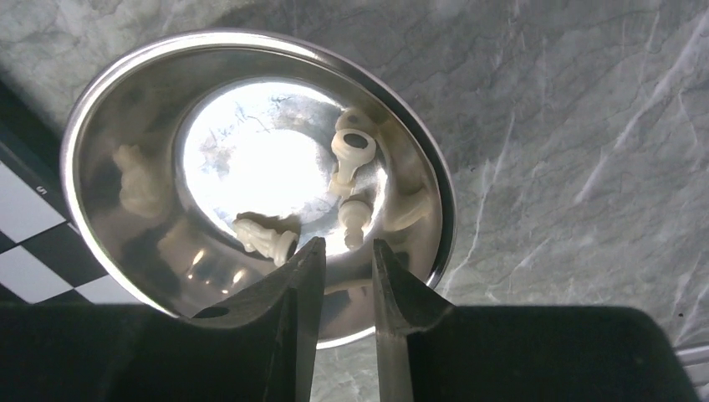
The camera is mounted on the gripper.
**Question:** Tell me the sideways offset of the small round shiny steel bowl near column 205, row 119 relative to the end effector.
**Answer:** Estimate: 5.8 cm left.

**Question:** Would the hand remain short of the white pawn near column 355, row 213 following a 3 cm forward move along its axis? Answer yes or no.
**Answer:** No

**Question:** Compute the depth of the small round shiny steel bowl in camera coordinates.
**Answer:** Maybe 14.8 cm.

**Question:** Which way is the white pawn near column 355, row 213 from the fingertips, left or right, and how far?
**Answer:** Approximately 0.3 cm right.

